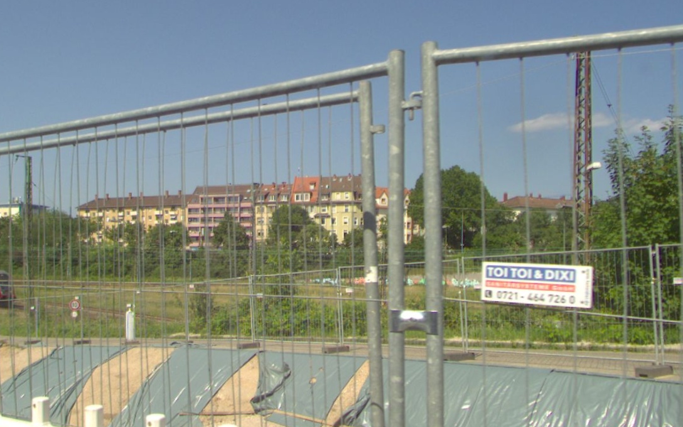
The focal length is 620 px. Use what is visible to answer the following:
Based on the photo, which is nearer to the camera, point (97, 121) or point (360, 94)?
point (360, 94)

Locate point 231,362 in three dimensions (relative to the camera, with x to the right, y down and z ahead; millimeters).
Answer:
(-2853, 3697, 15561)

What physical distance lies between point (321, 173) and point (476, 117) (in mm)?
441

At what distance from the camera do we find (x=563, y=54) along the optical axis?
136cm

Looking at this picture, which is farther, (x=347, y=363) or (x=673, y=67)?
(x=347, y=363)

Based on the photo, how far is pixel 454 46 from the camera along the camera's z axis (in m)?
1.48

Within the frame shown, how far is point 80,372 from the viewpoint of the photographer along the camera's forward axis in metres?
19.2

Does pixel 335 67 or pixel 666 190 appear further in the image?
pixel 666 190

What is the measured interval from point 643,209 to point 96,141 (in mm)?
15371

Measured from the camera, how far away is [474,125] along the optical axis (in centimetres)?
141

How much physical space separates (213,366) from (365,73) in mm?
15092

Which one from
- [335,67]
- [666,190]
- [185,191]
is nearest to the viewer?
[335,67]

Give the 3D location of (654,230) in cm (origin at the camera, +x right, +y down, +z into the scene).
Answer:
(718, 42, 1559)

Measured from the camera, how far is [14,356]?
72.2ft

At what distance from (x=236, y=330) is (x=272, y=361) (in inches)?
421

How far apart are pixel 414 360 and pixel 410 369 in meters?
0.47

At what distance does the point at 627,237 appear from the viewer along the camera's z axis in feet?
51.3

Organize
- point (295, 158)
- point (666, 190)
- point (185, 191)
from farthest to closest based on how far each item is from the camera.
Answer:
point (666, 190) > point (185, 191) > point (295, 158)

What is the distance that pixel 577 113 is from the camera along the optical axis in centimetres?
2696

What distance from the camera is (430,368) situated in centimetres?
1201

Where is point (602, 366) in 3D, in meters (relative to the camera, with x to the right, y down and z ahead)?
(4.60, 2.65, 11.68)

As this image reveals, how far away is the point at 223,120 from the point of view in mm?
2096

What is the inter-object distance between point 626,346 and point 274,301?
13244 millimetres
